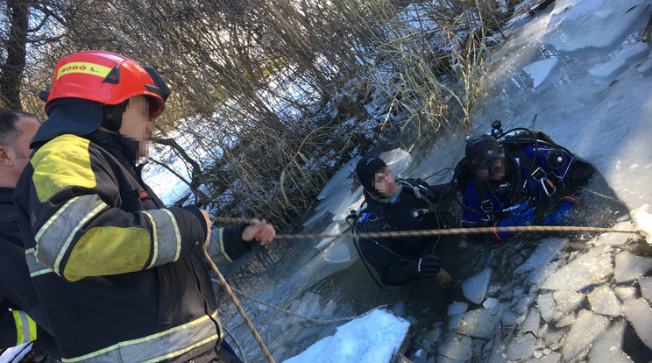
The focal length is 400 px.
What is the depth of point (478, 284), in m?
3.076
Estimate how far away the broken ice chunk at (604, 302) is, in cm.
235.4
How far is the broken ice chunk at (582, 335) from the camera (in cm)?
227.0
